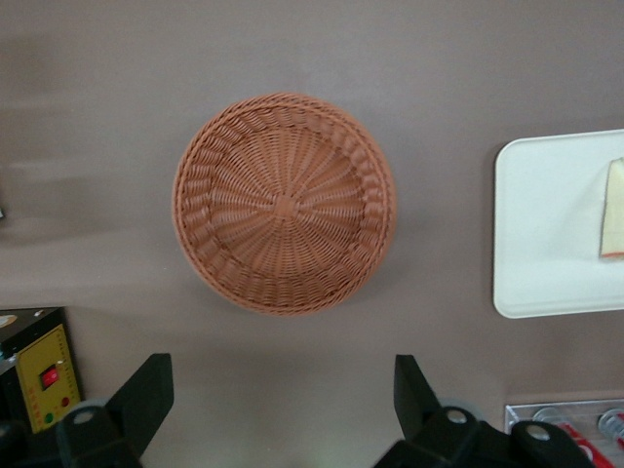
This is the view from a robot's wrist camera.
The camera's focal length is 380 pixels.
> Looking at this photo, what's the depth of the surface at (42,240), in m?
0.566m.
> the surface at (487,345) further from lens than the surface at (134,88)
Yes.
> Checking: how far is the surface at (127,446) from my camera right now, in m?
0.088m.
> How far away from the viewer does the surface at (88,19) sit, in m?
0.496m.
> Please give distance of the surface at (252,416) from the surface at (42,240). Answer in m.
0.429m.
